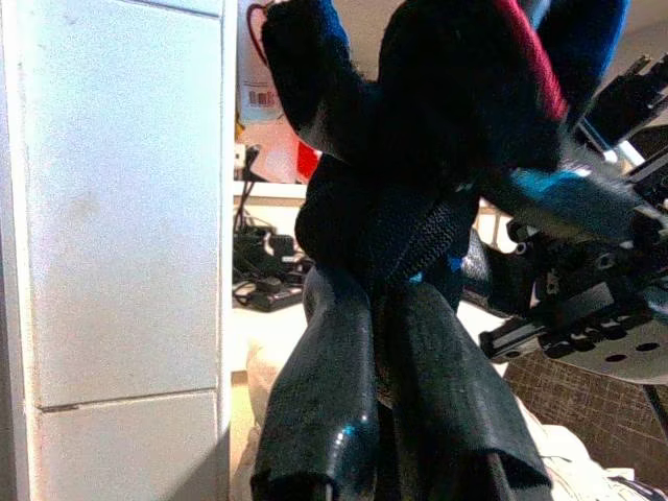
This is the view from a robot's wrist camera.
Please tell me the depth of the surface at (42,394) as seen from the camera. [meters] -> 0.290
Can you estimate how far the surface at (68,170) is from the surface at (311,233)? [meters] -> 0.229
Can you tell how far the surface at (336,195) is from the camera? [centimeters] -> 10.7
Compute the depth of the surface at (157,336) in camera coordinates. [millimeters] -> 314
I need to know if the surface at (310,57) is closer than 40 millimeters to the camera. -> no
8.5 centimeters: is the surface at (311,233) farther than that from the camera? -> yes
